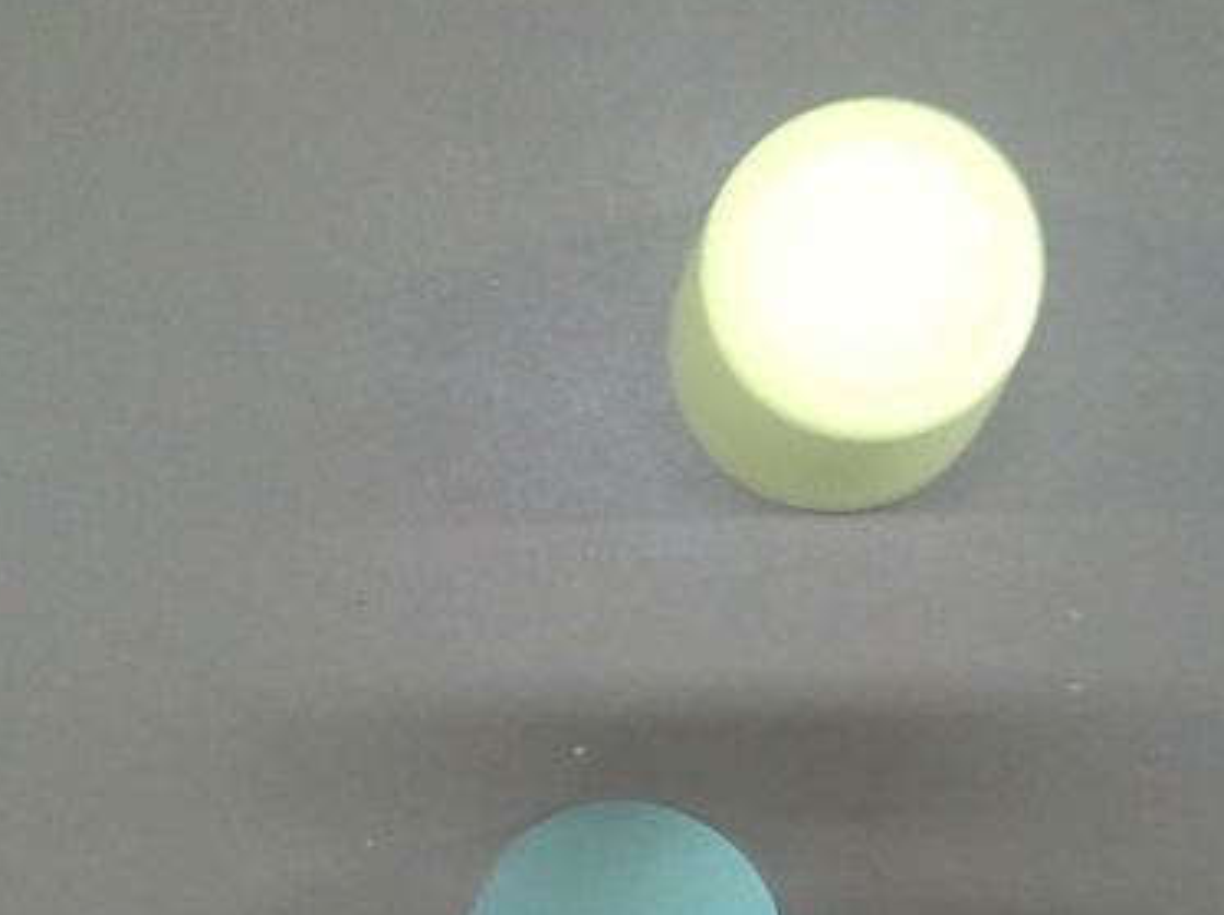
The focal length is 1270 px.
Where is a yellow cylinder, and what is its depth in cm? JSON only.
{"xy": [858, 303], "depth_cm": 20.8}
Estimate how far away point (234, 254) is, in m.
0.299
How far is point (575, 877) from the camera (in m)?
0.257
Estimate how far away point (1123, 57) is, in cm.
28.2
